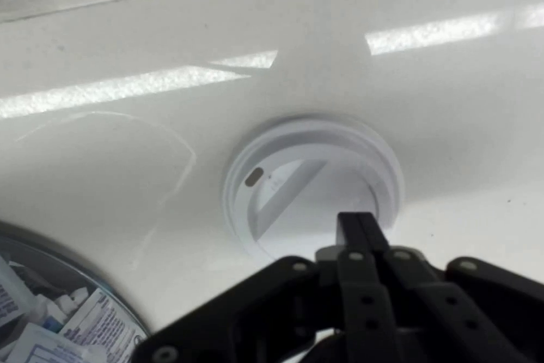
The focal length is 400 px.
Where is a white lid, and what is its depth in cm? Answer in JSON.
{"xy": [316, 169], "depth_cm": 19.0}
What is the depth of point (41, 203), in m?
0.21
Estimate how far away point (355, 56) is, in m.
0.17
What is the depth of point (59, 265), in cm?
21.0
